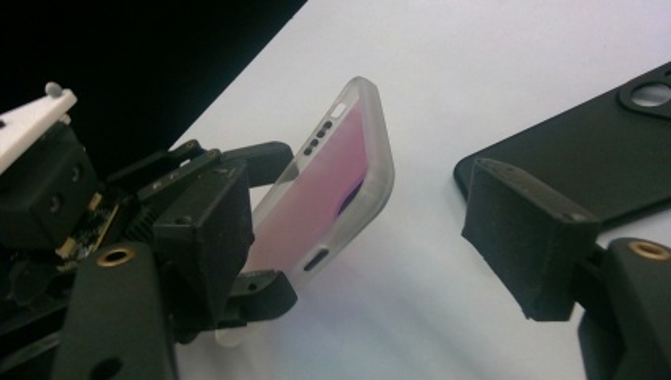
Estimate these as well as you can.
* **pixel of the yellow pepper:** No yellow pepper in this image.
* **the surface at (515, 236) z-depth (cm):** 9
* **est. distance the surface at (600, 255) to the black case near (570, 167) (cm):** 14
